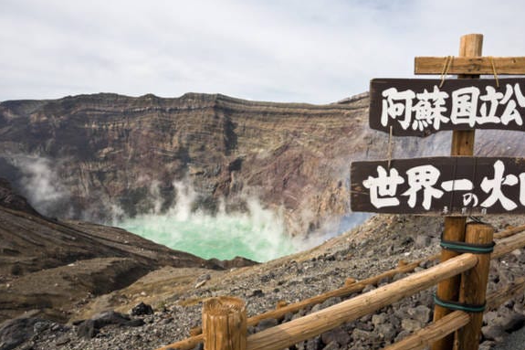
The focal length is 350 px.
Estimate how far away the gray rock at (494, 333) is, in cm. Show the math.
Opposite edges: (482, 333), (506, 333)
True size ≈ 24.3 cm
Apparent size = 506 − 482 = 24 px
Distance from the camera = focal length × true size ÷ apparent size = 350 × 24.3 ÷ 24 = 354.4 cm
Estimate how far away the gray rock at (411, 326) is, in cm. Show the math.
Opposite edges: (401, 320), (424, 325)
True size ≈ 25.3 cm
Apparent size = √((424 − 401)² + (325 − 320)²) = 24 px
Distance from the camera = focal length × true size ÷ apparent size = 350 × 25.3 ÷ 24 = 369.0 cm
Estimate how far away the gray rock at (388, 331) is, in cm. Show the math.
Opposite edges: (376, 331), (398, 331)
True size ≈ 23.7 cm
Apparent size = 398 − 376 = 22 px
Distance from the camera = focal length × true size ÷ apparent size = 350 × 23.7 ÷ 22 = 377.0 cm
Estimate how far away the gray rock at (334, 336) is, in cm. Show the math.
Opposite edges: (322, 340), (350, 334)
True size ≈ 30.2 cm
Apparent size = √((350 − 322)² + (340 − 334)²) = 29 px
Distance from the camera = focal length × true size ÷ apparent size = 350 × 30.2 ÷ 29 = 364.5 cm
